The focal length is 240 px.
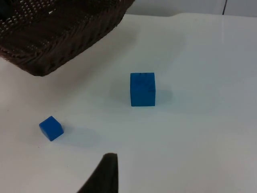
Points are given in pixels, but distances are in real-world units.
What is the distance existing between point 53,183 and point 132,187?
0.428 ft

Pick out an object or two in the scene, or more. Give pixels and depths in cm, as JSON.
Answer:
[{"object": "large blue block", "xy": [142, 89], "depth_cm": 46.8}]

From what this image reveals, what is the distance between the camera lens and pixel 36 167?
429 millimetres

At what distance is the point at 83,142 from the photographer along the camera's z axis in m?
0.457

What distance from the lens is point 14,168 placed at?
431 mm

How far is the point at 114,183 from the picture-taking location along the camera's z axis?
0.317 feet

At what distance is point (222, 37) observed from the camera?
0.640m

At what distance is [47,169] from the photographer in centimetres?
42.6

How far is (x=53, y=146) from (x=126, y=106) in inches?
6.33

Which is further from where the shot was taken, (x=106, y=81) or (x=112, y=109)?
(x=106, y=81)

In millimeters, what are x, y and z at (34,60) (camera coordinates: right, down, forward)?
(-139, -65, 366)

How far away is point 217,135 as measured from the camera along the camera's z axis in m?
0.451

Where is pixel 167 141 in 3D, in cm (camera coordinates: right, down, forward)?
(7.3, 6.9, 44.9)

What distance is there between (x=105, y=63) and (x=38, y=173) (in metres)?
0.297

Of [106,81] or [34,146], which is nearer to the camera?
[34,146]

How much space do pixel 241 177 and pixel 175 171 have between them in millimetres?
104

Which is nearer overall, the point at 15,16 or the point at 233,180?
the point at 233,180

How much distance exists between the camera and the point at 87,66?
595mm
